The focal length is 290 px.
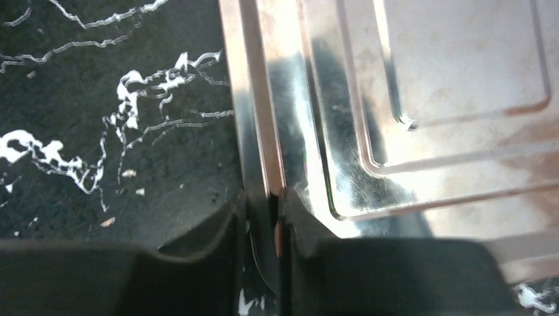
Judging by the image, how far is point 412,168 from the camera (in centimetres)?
15.4

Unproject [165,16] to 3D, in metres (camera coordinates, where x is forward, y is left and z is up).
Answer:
(0.156, 0.063, 0.080)

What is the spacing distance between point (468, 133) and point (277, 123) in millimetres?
104

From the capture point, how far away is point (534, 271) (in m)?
0.151

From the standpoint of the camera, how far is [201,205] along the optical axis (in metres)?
0.153

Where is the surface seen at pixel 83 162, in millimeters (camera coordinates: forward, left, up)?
(153, 106, -1)

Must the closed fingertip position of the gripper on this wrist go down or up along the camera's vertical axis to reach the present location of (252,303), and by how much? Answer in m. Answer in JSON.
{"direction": "down", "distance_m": 0.060}

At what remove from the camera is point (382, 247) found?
0.110 feet

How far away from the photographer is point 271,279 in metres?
0.150

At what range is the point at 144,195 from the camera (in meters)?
0.153

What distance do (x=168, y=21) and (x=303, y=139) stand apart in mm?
99

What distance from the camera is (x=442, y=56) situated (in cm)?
15.5

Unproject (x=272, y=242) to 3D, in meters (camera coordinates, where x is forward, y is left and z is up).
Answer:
(0.148, 0.004, -0.042)

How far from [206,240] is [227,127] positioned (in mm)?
87

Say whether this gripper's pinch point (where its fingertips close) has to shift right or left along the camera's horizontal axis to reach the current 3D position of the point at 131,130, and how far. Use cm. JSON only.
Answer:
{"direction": "left", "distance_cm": 7.2}

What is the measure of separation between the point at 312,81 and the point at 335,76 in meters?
0.013

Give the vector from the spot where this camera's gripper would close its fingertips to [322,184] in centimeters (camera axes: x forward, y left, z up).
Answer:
(0.3, -3.1, 0.5)

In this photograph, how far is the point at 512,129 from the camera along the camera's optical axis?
15.5cm

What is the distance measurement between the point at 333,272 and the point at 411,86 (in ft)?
0.491

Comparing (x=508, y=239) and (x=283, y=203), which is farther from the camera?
(x=508, y=239)

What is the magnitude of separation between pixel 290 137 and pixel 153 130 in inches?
2.91

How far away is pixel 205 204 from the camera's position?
153mm

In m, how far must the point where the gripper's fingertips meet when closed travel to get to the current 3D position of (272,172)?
0.012

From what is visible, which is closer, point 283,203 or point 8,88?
point 283,203
